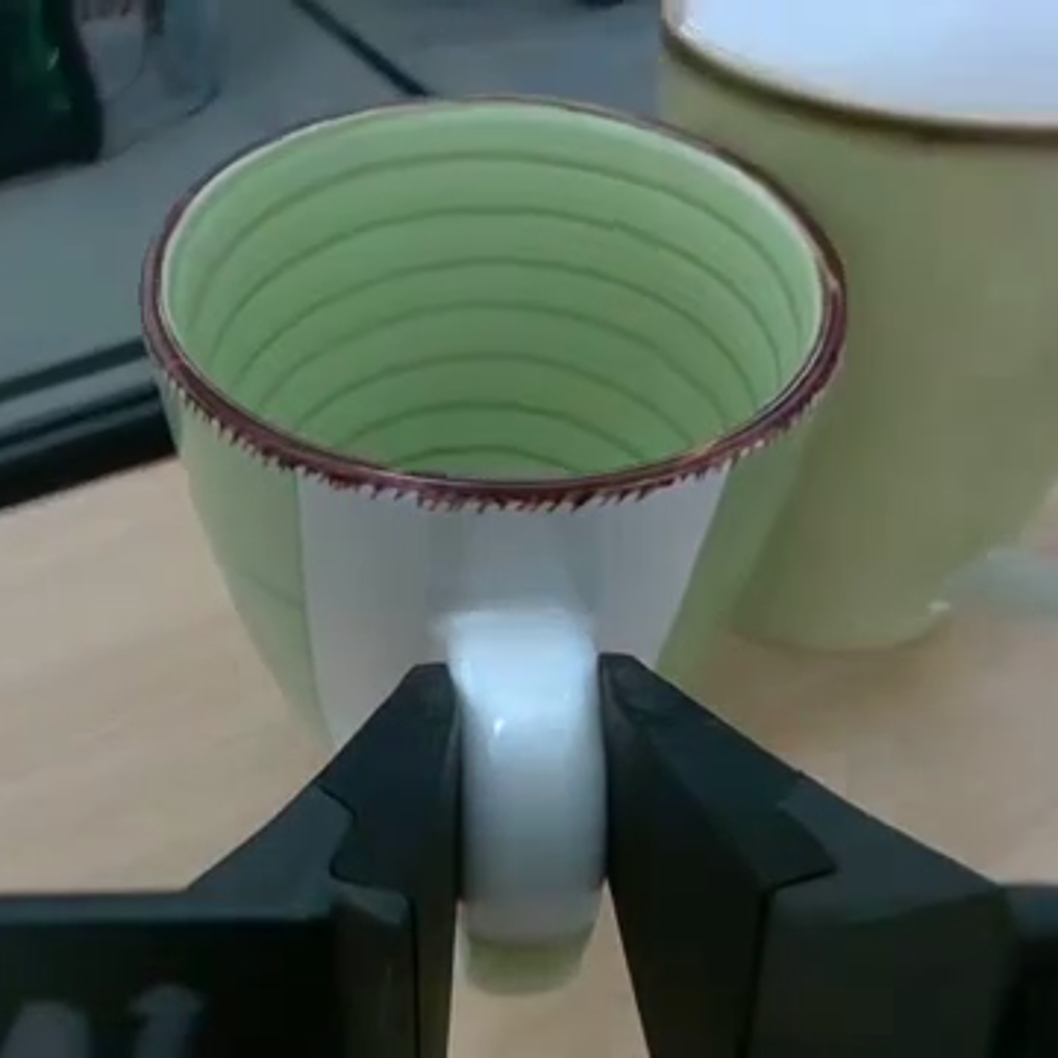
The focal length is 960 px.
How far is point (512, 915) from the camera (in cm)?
9.1
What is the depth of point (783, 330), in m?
0.13
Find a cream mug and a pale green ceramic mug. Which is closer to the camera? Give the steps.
Cream mug: pixel (1021, 145), depth ≈ 12.7 cm
Pale green ceramic mug: pixel (492, 298), depth ≈ 16.1 cm
Comparison: 12.7 < 16.1
Answer: cream mug
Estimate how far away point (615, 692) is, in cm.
9.5
